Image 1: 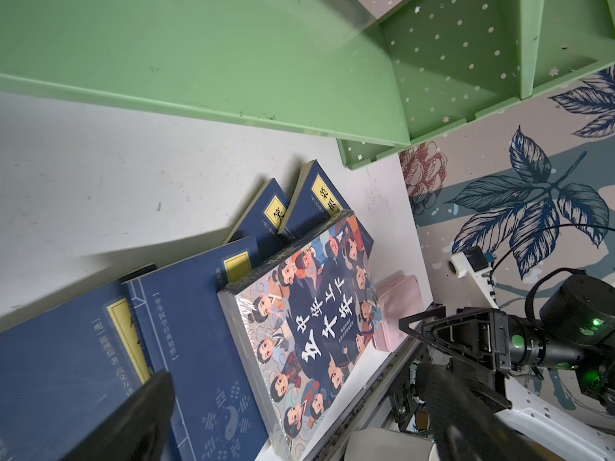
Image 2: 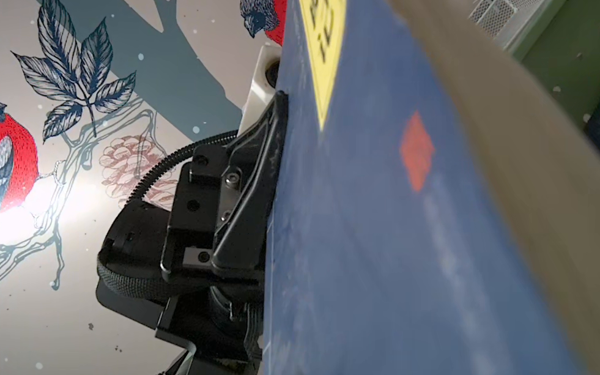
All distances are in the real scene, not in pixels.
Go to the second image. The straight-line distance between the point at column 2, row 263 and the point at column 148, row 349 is 252 mm.
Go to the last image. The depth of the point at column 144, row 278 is 278 mm.
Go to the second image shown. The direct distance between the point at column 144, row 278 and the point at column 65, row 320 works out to 494 mm.
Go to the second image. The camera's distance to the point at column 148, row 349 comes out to 680 mm.
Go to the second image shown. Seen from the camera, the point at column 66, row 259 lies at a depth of 671 mm.
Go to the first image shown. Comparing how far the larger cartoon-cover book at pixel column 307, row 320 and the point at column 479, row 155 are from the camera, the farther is the point at column 479, row 155.
